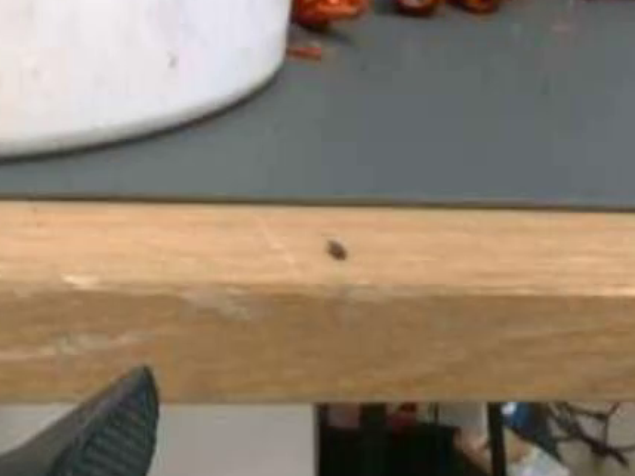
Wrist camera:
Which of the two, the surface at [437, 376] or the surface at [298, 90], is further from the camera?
surface at [298, 90]
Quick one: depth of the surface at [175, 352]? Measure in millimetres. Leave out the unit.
155
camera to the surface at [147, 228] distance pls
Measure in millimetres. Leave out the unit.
172
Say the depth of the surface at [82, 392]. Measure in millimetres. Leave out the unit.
158
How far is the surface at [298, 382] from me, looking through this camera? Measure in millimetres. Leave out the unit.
156
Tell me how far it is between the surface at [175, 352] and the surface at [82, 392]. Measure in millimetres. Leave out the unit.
22
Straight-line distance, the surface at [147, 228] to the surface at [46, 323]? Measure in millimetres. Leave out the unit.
28
